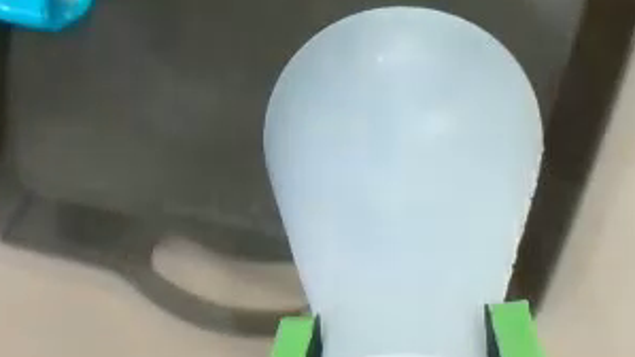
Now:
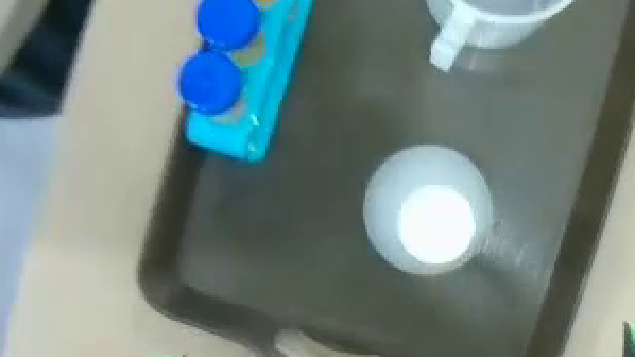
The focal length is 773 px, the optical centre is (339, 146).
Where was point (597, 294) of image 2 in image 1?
[608, 160]
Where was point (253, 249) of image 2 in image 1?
[106, 131]
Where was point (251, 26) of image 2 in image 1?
out of view
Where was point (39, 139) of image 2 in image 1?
out of view
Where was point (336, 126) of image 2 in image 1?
out of view
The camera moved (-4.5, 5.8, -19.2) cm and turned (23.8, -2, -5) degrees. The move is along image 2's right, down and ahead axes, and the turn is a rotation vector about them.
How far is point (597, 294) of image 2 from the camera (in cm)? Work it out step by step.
In image 1: (608, 160)
Lens distortion: too large to triangulate
Estimated depth ≈ 50.8 cm
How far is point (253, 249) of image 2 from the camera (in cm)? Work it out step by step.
In image 1: (106, 131)
Lens distortion: too large to triangulate
Estimated depth ≈ 52.6 cm
